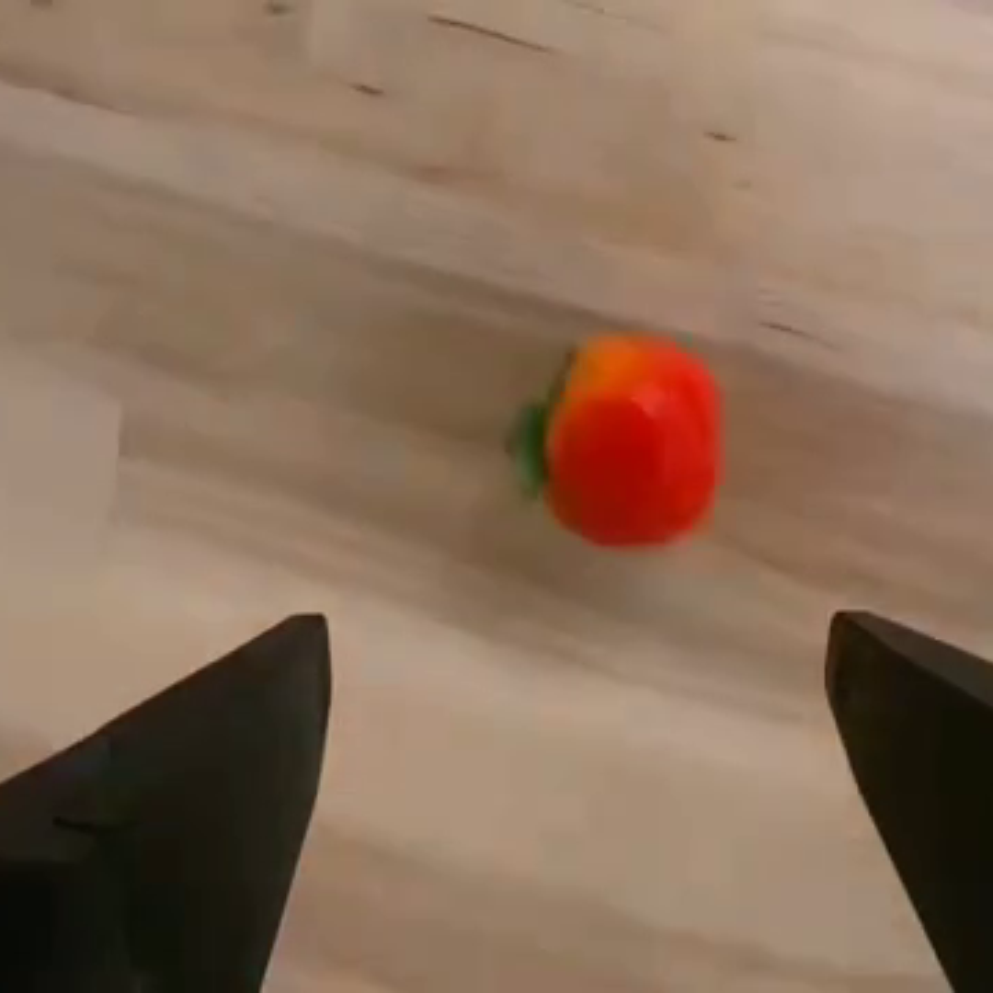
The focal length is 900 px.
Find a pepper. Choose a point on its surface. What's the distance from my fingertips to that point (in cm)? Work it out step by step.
Where the fingertips would meet: pixel (598, 650), depth ≈ 10.9 cm
Pepper: pixel (619, 437), depth ≈ 12.7 cm
Forward = object depth − fingertip depth = 12.7 − 10.9 = 1.8 cm
Right of the fingertips ≈ 0.5 cm
Down from the fingertips ≈ -2.7 cm
Straight-line distance = √(forward² + right² + down²) = √(1.8² + 0.5² + (-2.7)²) = 3.3 cm
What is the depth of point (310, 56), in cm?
14.5
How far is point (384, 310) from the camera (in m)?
0.154
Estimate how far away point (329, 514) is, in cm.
16.4
